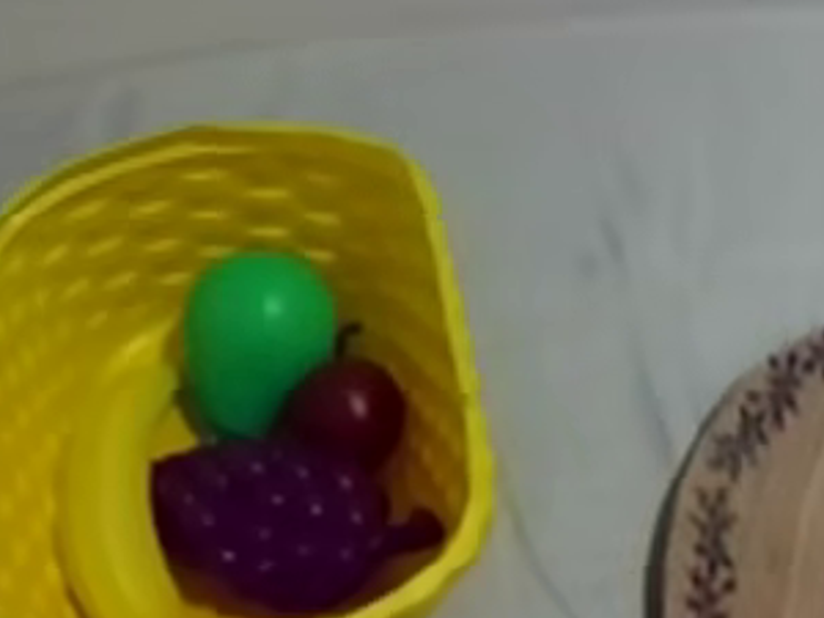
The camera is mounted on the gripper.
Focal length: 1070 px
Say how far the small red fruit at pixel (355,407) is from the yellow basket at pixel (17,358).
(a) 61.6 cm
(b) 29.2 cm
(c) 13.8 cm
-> (c)
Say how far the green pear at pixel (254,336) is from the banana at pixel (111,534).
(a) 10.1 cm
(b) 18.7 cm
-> (a)
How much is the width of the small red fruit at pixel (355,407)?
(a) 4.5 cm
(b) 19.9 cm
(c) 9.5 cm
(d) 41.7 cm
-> (a)
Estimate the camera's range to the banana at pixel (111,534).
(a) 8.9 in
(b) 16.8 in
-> (b)
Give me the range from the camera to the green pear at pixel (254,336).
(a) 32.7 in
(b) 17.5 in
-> (b)
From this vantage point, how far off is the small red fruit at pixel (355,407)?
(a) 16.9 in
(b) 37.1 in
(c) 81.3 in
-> (a)
